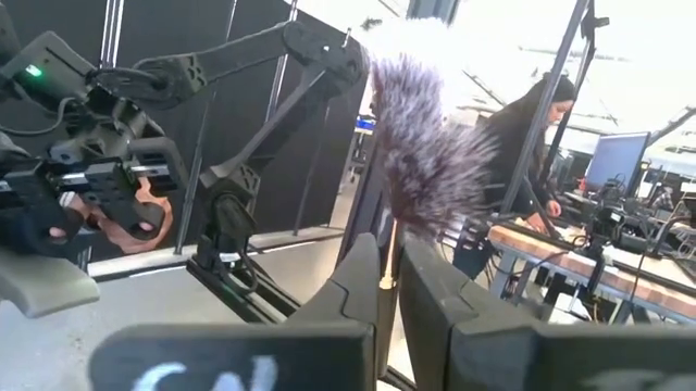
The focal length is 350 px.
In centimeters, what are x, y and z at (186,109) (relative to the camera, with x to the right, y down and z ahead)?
(-93.1, -49.7, 201.5)

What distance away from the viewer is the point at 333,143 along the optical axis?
2.96 metres

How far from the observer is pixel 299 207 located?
3019mm

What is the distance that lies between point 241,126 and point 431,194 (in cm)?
234.3

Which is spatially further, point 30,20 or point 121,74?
point 30,20

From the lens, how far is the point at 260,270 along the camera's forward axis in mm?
513

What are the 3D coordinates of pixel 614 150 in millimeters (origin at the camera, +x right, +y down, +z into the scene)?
(1663, -283, 2182)

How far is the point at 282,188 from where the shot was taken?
2.78 m

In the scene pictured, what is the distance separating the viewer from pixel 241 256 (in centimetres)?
48.5

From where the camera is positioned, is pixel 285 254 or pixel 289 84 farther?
pixel 285 254

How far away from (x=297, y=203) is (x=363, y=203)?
271.5 centimetres

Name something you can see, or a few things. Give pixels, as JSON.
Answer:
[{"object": "pale ferrule", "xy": [386, 285]}]

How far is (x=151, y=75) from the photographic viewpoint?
411 mm

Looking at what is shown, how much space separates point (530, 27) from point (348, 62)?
3.22 m

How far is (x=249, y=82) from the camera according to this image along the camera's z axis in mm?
2188

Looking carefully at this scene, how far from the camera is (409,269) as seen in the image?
0.08m

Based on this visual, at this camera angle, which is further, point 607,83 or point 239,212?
point 607,83

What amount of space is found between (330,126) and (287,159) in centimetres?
45.2
